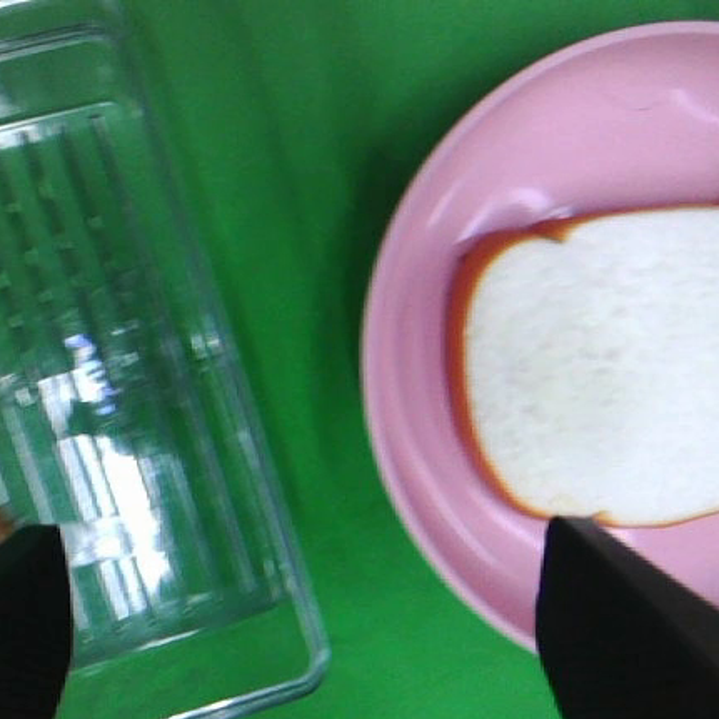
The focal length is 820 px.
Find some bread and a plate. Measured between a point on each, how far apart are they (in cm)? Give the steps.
Bread: pixel (644, 357), depth: about 25.8 cm
Plate: pixel (666, 112), depth: about 26.9 cm
Difference in the image plane: about 8.0 cm
Depth difference = 26.9 - 25.8 = 1.1 cm
Distance = sqrt(difference in the image plane^2 + depth difference^2) = sqrt(8.0^2 + 1.1^2) = 8.1 cm
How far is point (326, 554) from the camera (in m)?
0.277
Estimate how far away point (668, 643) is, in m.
0.085
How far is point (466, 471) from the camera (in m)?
0.272
